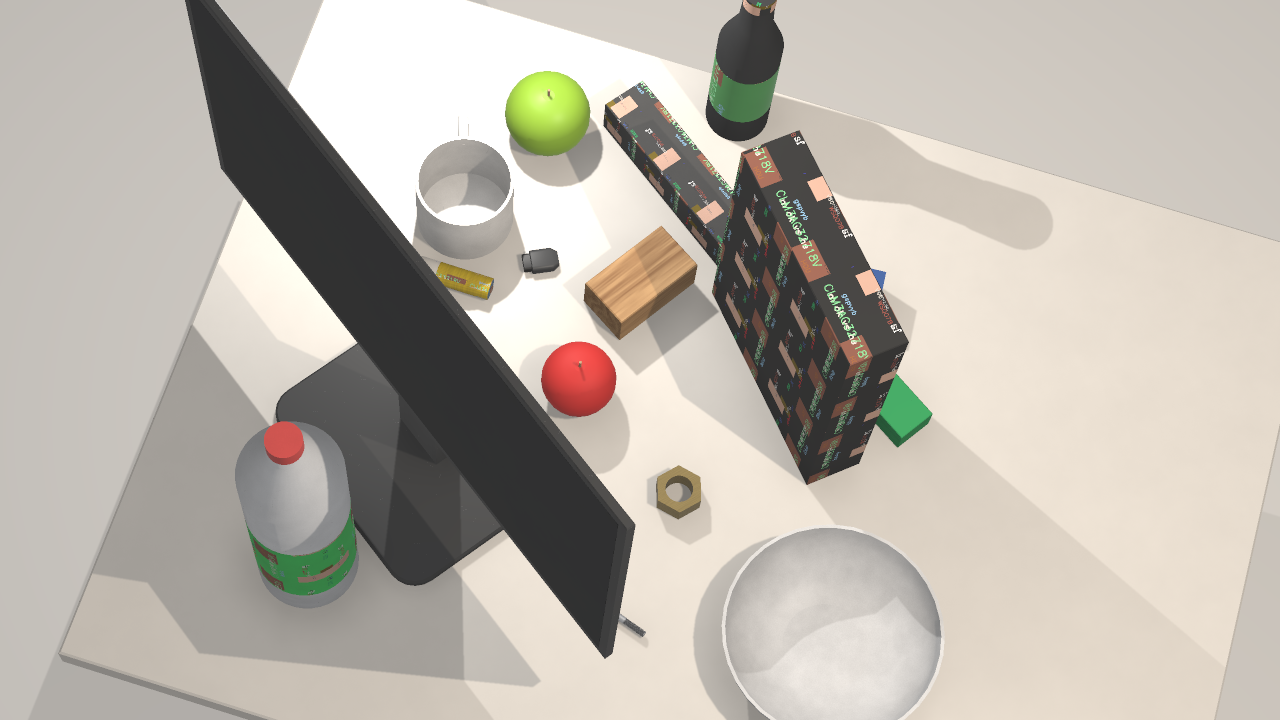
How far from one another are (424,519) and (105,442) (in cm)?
86.7

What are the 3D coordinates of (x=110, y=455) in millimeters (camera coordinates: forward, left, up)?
(3011, 621, -112)

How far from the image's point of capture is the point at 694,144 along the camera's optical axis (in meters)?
2.38

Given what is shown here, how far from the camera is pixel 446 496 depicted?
2.28 m

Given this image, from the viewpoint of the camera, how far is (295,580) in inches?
85.28

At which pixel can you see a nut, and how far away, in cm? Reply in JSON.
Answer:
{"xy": [687, 481], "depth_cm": 229.4}

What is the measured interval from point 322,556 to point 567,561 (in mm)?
228

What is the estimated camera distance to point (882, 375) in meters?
2.10

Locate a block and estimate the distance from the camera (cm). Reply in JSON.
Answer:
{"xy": [640, 282], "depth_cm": 233.0}

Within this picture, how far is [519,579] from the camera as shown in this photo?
7.430 ft

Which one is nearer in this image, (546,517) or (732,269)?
(546,517)

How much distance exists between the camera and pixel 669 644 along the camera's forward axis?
2.25 meters

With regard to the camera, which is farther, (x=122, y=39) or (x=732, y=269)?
(x=122, y=39)

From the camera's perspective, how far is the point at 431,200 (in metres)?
2.39

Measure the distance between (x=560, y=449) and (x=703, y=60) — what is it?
58.91 inches

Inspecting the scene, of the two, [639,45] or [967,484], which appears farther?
[639,45]

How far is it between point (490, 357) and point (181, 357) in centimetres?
56.7

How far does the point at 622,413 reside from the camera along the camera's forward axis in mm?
2328

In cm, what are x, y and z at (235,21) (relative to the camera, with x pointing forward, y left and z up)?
(323.3, 50.9, 42.6)
